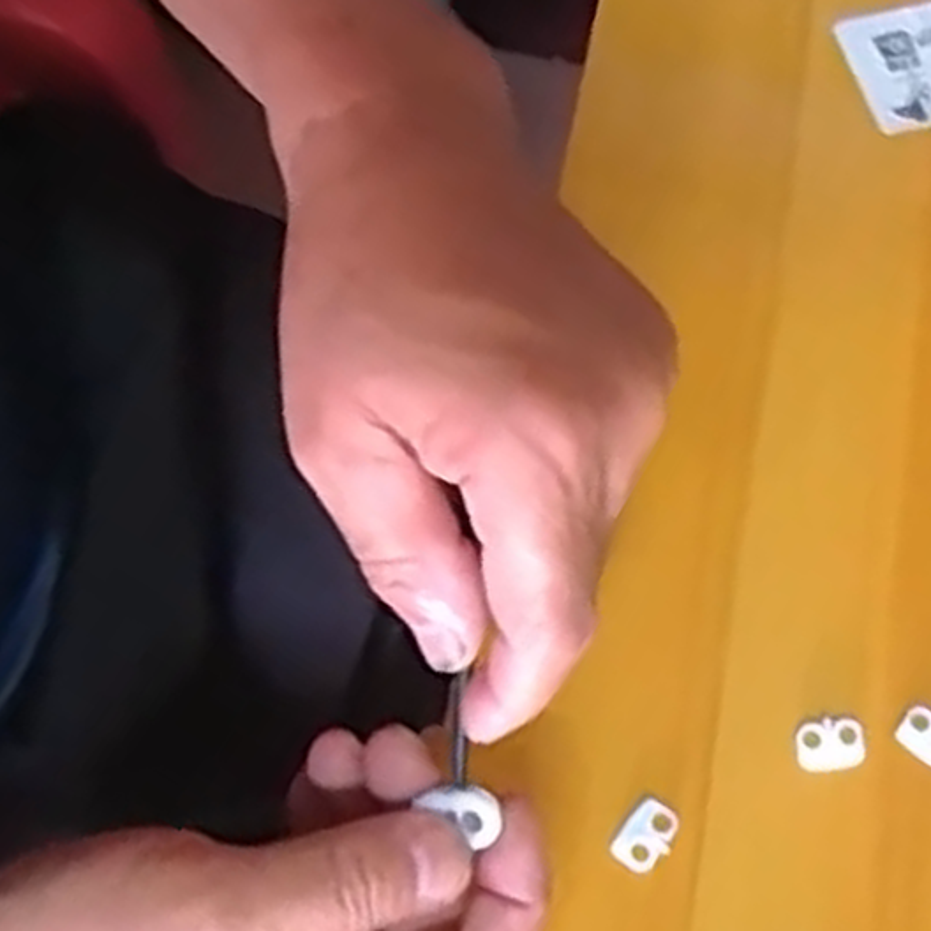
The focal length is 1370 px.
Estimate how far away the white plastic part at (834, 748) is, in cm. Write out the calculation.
Edge pixels: (793, 746), (866, 746)
Physical size ≈ 2.0 cm
Size in pixels = 866 − 793 = 73 px
Depth = focal length × physical size / size in pixels = 1370 × 2.0 / 73 = 37.5 cm
